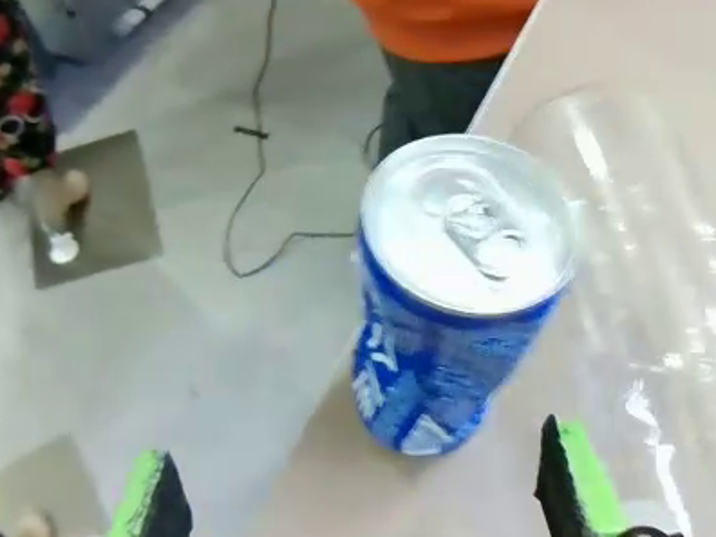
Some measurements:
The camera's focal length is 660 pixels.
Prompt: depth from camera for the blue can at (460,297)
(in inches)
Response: 5.5 in

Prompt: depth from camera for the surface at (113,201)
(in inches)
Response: 54.0 in

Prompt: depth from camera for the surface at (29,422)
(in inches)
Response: 43.4 in

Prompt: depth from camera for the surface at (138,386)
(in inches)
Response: 45.1 in

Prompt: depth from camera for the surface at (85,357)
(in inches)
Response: 46.3 in

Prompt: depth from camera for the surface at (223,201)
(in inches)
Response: 54.1 in

